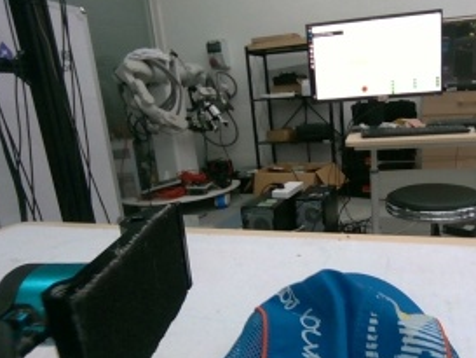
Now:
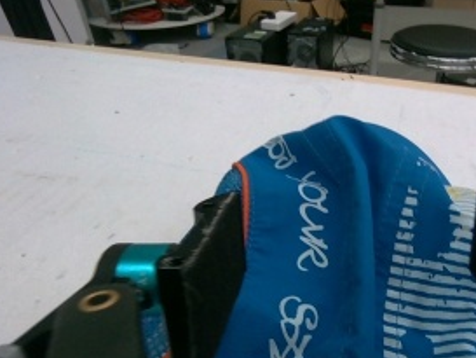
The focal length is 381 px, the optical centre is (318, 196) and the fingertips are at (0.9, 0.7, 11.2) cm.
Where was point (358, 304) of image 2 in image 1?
out of view
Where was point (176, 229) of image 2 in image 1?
out of view
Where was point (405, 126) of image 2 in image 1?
[391, 274]
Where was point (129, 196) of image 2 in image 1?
[170, 345]
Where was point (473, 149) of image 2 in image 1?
[447, 288]
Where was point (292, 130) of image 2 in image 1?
[295, 281]
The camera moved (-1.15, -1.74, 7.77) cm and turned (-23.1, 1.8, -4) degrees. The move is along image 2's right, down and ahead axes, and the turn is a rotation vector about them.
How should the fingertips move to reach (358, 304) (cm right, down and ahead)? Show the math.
In image 1: out of view, so can't triangulate
Depth by eye: about 12.7 cm
Right of the camera = (x - centre x) * depth / focal length = (358 - 318) * 12.7 / 381 = 1.3 cm
Down from the camera = (y - centre y) * depth / focal length = (304 - 196) * 12.7 / 381 = 3.6 cm
Offset = (right, down, depth) - fingertips = (1.3, 3.6, 12.7) - (0.9, 0.7, 11.2) = (0.4, 2.9, 1.5) cm
Would the fingertips close on that exact spot? no
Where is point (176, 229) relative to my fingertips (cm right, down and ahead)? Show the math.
In image 1: out of view, so can't triangulate
Depth by eye: about 22.6 cm
Right of the camera = (x - centre x) * depth / focal length = (176 - 318) * 22.6 / 381 = -8.4 cm
Down from the camera = (y - centre y) * depth / focal length = (229 - 196) * 22.6 / 381 = 2.0 cm
Offset = (right, down, depth) - fingertips = (-8.4, 2.0, 22.6) - (0.9, 0.7, 11.2) = (-9.3, 1.3, 11.4) cm
Would the fingertips close on that exact spot? no
